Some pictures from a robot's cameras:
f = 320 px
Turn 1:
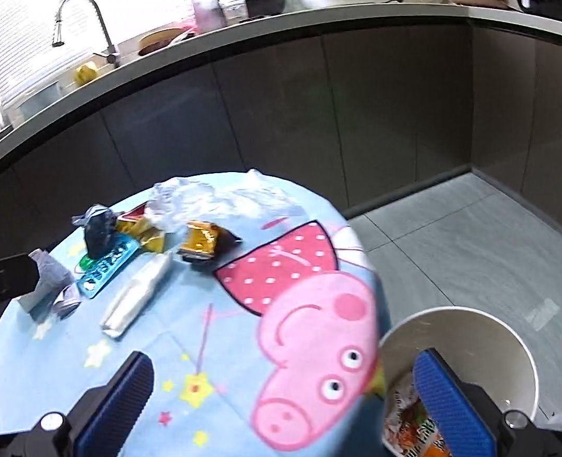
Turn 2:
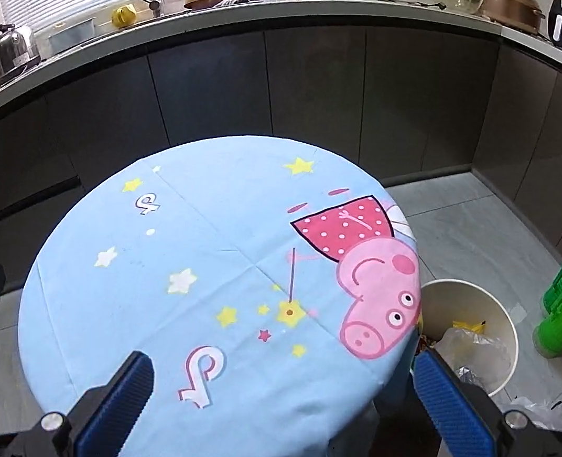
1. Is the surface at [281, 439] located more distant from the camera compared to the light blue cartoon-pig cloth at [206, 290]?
no
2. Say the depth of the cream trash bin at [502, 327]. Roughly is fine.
about 15 inches
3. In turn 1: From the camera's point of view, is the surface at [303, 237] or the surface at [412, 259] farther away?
the surface at [412, 259]
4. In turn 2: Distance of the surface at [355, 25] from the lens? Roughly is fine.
about 34 inches
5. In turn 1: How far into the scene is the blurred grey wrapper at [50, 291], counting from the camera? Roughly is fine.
about 15 inches
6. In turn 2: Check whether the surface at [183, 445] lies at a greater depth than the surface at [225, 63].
no
